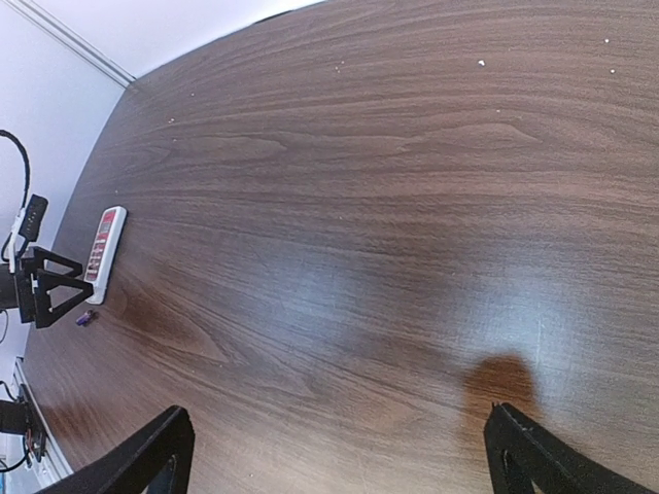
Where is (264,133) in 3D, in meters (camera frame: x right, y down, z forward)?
(-0.068, -0.108, 0.324)

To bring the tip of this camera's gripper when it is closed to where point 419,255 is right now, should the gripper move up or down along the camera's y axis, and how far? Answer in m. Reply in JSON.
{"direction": "up", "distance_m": 0.048}

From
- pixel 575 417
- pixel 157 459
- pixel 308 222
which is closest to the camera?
pixel 157 459

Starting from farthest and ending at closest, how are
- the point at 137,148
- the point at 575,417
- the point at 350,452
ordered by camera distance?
the point at 137,148 → the point at 350,452 → the point at 575,417

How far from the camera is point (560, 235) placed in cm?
17.2

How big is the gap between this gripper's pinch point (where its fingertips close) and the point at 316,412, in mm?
125

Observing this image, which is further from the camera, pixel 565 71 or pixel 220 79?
pixel 220 79

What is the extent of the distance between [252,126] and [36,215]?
0.281 metres

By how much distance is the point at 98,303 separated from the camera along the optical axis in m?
0.374

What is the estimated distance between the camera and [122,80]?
68.6cm

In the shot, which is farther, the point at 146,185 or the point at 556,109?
the point at 146,185

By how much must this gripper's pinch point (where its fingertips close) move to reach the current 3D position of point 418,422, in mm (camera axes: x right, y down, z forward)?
(46, 45, 83)

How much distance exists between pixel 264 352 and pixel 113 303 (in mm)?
250

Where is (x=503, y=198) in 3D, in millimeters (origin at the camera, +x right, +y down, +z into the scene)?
(103, -29, 196)

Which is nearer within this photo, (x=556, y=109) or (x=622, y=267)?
(x=622, y=267)

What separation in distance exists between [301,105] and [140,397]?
32.7 centimetres

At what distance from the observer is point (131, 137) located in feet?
1.681

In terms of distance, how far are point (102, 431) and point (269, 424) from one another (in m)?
0.259

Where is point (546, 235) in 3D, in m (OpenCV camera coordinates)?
(0.122, -0.006, 0.176)

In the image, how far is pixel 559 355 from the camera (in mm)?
152

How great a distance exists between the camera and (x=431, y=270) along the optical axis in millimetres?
203

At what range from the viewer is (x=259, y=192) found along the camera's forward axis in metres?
0.296

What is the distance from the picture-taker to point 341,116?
28.3cm

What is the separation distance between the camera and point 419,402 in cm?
17.9

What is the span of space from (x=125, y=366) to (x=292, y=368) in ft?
0.728

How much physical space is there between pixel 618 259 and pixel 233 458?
286 mm

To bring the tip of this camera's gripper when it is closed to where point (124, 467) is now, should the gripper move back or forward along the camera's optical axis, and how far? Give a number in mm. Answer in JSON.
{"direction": "back", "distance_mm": 36}
